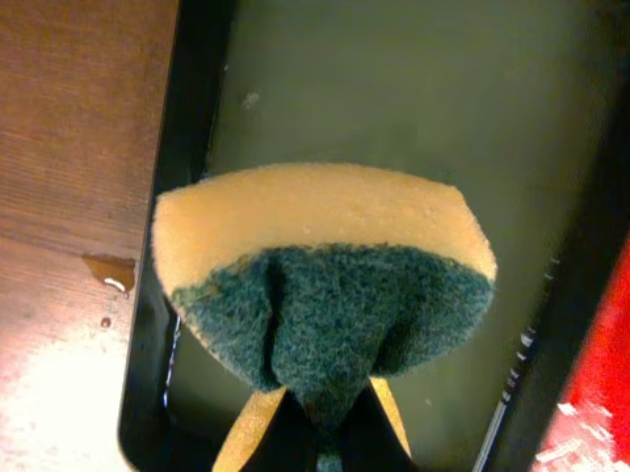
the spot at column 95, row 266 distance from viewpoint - 241 millimeters
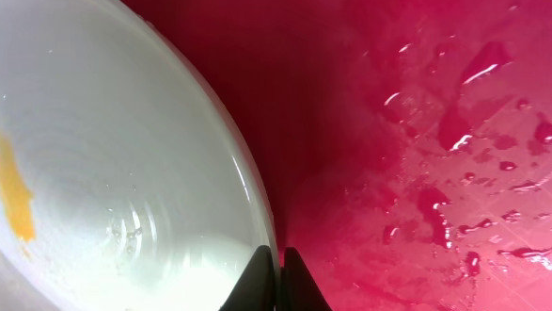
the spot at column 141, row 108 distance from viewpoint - 101 millimeters
